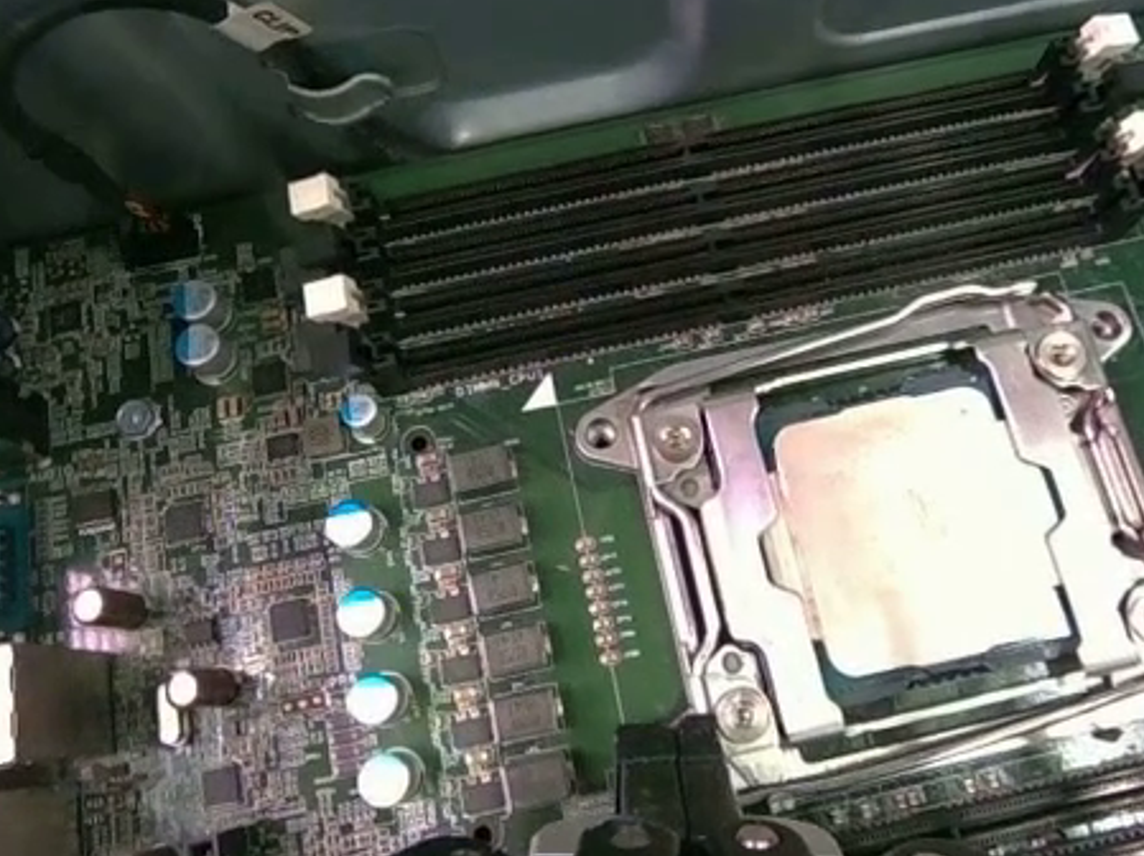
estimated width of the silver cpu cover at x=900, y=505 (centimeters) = 8.3
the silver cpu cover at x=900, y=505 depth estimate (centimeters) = 16.7
